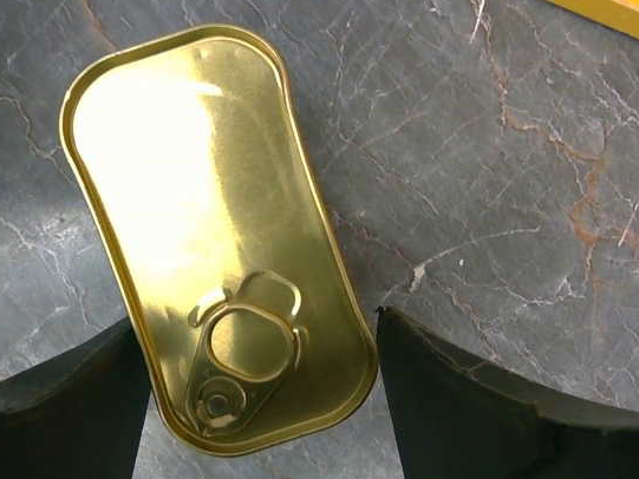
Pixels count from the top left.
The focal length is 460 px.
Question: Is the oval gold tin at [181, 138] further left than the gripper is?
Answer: Yep.

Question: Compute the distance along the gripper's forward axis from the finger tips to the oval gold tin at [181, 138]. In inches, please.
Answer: 0.4

